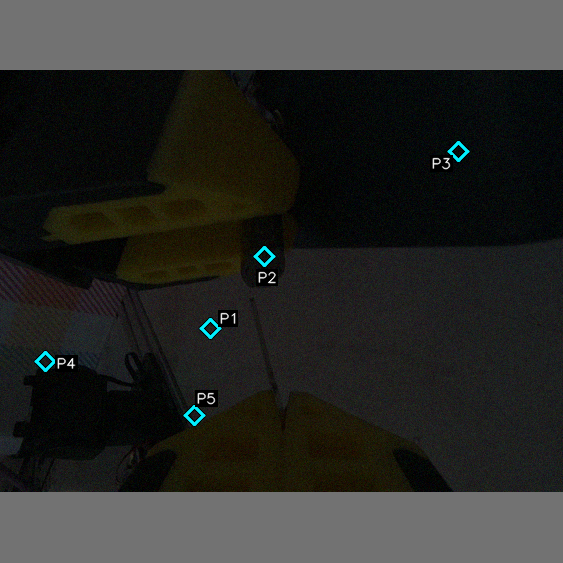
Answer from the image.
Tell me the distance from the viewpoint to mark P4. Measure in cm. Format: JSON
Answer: {"value_cm": 65.3}
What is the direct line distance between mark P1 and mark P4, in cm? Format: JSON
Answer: {"value_cm": 45.5}
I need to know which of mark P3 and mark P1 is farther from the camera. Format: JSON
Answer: {"value": "mark P1"}
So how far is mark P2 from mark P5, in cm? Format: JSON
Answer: {"value_cm": 33.7}
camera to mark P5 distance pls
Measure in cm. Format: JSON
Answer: {"value_cm": 38.3}
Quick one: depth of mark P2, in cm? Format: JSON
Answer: {"value_cm": 9.7}
